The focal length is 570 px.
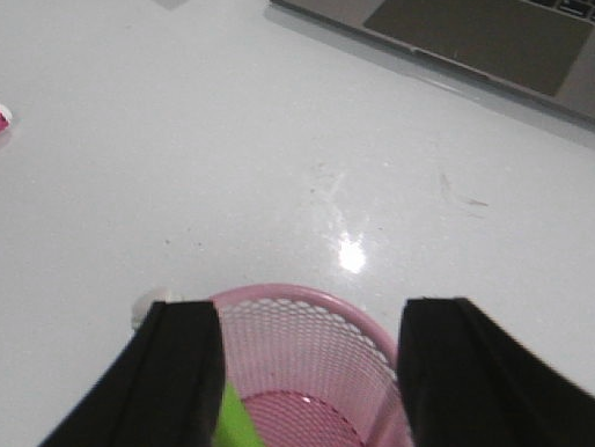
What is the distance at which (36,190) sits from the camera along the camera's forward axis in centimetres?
33.0

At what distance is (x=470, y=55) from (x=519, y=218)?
0.126 metres

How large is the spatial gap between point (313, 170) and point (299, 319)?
0.513ft

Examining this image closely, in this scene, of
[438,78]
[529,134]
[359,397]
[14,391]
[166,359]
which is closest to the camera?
[166,359]

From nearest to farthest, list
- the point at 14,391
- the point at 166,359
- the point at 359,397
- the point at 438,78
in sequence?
the point at 166,359 → the point at 359,397 → the point at 14,391 → the point at 438,78

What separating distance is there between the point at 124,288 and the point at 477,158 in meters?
0.213

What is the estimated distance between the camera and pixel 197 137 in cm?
35.1

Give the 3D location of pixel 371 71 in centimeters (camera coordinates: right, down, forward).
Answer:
(5.0, -10.3, 38.2)

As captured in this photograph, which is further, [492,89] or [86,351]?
[492,89]

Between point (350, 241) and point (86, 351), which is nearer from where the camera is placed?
point (86, 351)

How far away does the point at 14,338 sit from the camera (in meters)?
0.281

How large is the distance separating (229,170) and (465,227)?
0.138 metres

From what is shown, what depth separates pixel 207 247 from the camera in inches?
12.11

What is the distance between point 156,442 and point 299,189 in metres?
0.257

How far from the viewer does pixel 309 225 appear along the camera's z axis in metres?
0.314

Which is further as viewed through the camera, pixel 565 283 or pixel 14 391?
pixel 565 283

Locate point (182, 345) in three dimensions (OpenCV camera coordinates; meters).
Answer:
(-0.019, 0.020, 0.097)

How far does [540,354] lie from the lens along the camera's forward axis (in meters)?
0.273

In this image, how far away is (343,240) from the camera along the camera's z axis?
309 millimetres

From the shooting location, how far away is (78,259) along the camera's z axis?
0.304 m

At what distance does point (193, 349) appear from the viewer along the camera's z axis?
3.76 inches

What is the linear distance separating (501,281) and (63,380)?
0.714ft

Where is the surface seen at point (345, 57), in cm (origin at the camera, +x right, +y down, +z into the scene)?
(3.3, -11.5, 39.0)
